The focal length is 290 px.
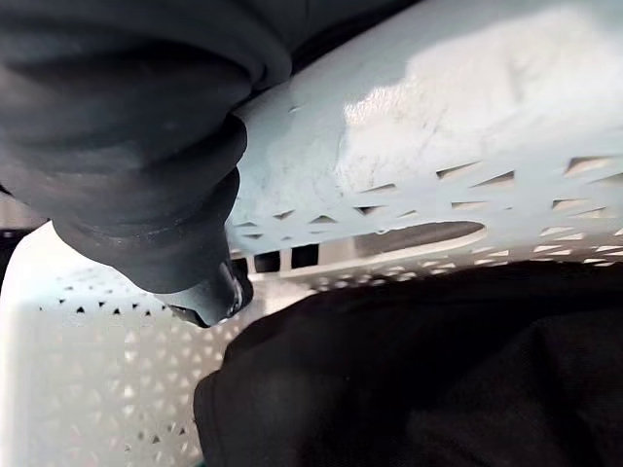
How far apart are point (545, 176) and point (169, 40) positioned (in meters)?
0.08

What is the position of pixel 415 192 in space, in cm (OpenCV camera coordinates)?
(2.8, -1.3, 7.2)

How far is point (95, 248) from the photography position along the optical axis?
0.217 ft

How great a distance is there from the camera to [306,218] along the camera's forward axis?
8.8 cm

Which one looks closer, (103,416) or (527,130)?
(527,130)

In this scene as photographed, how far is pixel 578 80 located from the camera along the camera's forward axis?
1.80 inches

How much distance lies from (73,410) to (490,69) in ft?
0.76

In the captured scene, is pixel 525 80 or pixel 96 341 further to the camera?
pixel 96 341

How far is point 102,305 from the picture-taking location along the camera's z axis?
176 millimetres

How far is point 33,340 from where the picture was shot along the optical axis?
0.16m

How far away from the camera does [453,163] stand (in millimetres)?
62

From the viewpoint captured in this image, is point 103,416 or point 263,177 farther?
point 103,416

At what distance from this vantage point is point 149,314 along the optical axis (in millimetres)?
186

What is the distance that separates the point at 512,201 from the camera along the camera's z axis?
0.261ft

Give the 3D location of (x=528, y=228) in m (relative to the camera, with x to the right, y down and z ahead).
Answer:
(0.074, -0.006, 0.097)

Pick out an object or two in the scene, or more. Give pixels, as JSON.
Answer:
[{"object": "black cloth", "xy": [438, 370]}]

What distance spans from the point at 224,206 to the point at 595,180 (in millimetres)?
92
